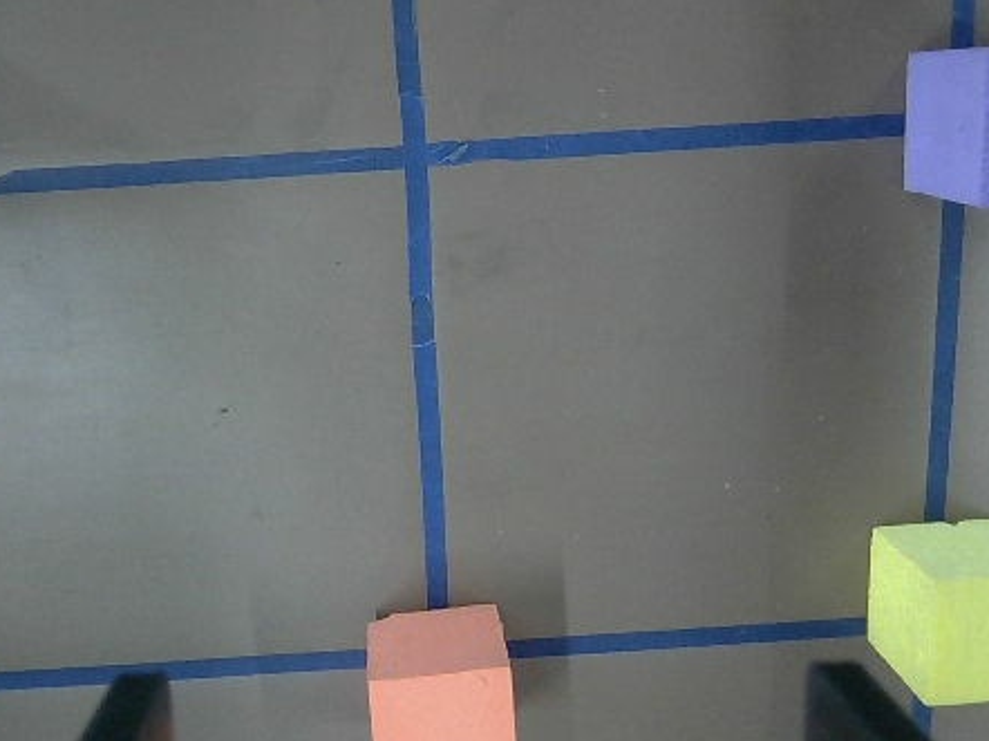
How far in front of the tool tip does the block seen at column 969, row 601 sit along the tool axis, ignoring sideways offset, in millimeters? 264 mm
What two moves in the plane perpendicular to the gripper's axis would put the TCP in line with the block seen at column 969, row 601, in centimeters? right by 22.2 cm, down by 9.0 cm
